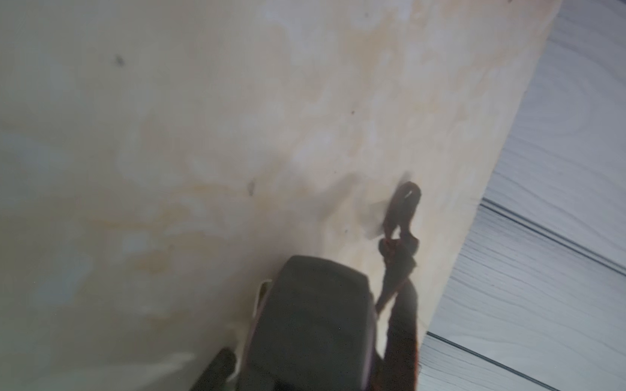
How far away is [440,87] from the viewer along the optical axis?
0.456ft

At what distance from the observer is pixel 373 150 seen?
11.6cm

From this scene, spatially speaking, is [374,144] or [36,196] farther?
[374,144]

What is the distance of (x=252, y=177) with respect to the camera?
72mm

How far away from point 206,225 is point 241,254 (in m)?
0.018

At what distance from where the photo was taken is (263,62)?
0.062 m

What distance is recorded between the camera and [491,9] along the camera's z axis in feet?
0.489

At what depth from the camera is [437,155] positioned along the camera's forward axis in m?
0.172

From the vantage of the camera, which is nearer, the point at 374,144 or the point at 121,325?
the point at 121,325

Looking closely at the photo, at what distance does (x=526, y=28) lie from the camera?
19.4 centimetres

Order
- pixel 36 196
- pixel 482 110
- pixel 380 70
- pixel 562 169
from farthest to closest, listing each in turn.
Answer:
pixel 562 169 → pixel 482 110 → pixel 380 70 → pixel 36 196

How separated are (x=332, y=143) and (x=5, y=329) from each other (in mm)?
93

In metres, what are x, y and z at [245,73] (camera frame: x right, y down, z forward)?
(-0.016, -0.026, 0.059)

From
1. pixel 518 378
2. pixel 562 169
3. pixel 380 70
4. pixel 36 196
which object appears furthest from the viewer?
pixel 518 378

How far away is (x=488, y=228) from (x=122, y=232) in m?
0.371

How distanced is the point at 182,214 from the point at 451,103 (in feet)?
0.517

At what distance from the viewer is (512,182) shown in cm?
30.2

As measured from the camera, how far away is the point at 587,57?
0.877 feet

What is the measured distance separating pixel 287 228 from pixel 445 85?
4.51 inches

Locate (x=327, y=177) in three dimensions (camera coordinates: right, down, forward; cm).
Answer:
(0.5, -0.6, 10.0)

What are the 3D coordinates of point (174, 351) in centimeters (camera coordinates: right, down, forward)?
(-4.3, 4.5, 7.3)

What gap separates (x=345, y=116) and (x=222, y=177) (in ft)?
0.170

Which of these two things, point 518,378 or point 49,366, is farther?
point 518,378
